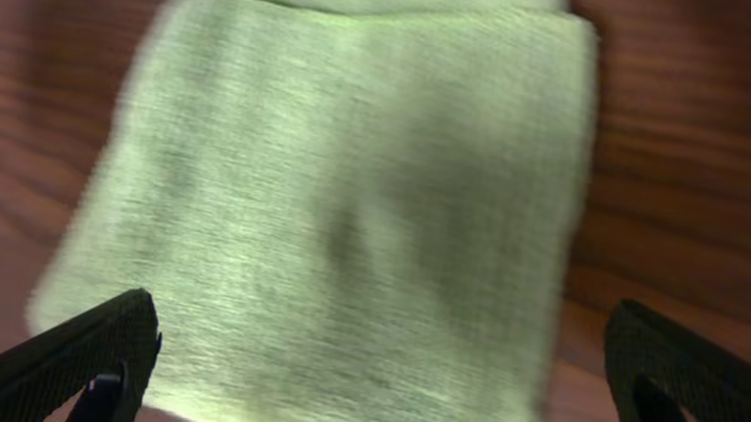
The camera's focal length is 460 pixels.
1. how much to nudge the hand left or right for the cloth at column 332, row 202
1.6 cm to the left, approximately.
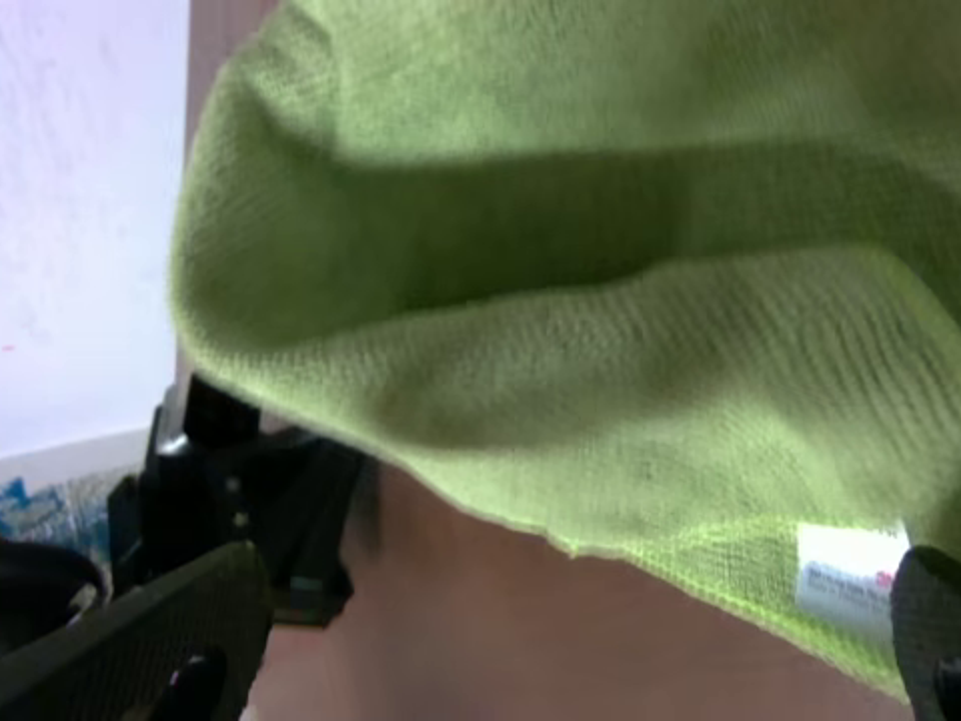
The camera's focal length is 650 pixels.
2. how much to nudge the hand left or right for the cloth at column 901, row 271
4.9 cm to the right, approximately.
